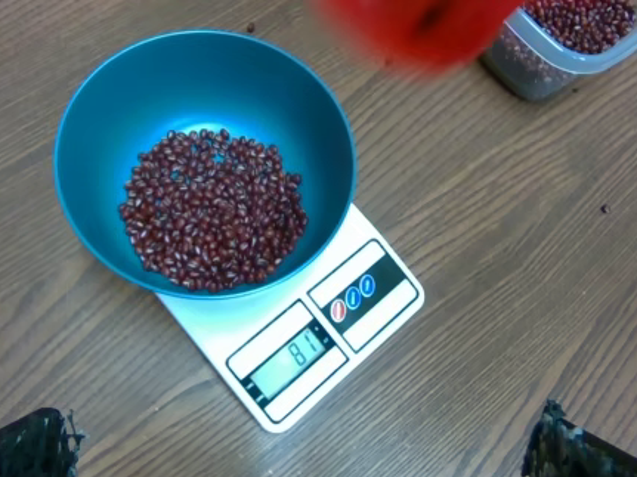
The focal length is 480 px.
<question>How broad is the blue bowl in centimeters? A rough figure will do. Answer in JSON.</question>
<answer>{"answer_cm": 17}</answer>
<question>How far is the blue bowl at (203, 79) located from the scale at (284, 338) in centimeters? A rough figure will do. Answer in JSON.</question>
<answer>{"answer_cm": 18}</answer>
<question>If I'm looking through this camera, how far away is the scale in centimeters? A rough figure will do. Answer in JSON.</question>
<answer>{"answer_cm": 33}</answer>
<question>How far into the scene is the blue bowl, counting from the camera in centimeters? A rough figure will do. Answer in JSON.</question>
<answer>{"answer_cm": 31}</answer>
